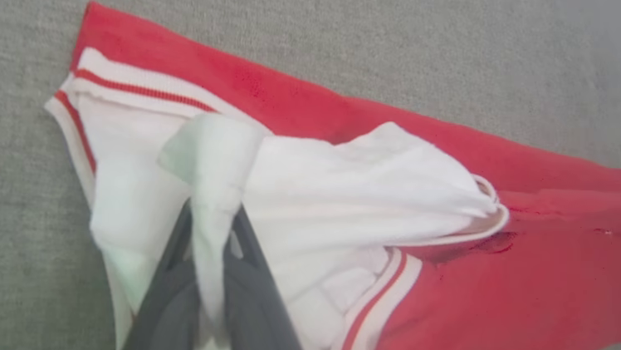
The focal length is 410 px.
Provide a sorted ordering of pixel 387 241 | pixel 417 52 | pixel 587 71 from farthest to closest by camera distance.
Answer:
1. pixel 587 71
2. pixel 417 52
3. pixel 387 241

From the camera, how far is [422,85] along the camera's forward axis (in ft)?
0.80

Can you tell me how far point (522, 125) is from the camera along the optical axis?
30.1 cm

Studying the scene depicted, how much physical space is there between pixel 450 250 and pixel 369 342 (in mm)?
70

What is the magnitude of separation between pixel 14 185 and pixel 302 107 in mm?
116

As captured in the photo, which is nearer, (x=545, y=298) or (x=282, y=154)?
(x=282, y=154)

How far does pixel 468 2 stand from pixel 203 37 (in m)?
0.21

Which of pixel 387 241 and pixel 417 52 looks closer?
pixel 387 241

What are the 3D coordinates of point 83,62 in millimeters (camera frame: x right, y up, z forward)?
(-77, 39, 128)

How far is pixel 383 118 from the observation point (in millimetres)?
208

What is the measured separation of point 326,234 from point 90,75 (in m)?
0.10

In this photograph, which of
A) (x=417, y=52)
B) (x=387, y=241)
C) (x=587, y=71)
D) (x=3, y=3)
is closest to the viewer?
(x=3, y=3)

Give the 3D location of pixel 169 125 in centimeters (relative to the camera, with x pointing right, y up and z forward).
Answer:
(-4.9, 1.7, 13.6)

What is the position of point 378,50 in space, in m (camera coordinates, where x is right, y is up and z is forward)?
(0.036, 0.067, 0.229)

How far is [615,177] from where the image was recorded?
0.35m

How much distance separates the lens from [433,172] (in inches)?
7.09

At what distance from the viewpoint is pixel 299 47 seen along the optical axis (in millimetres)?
196

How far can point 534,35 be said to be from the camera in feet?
1.14

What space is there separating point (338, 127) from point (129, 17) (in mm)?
99

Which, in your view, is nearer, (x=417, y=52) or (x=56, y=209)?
(x=56, y=209)

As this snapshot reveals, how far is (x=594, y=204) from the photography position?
0.29 meters

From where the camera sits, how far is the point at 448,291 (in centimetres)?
21.4

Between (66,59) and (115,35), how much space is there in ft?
0.06
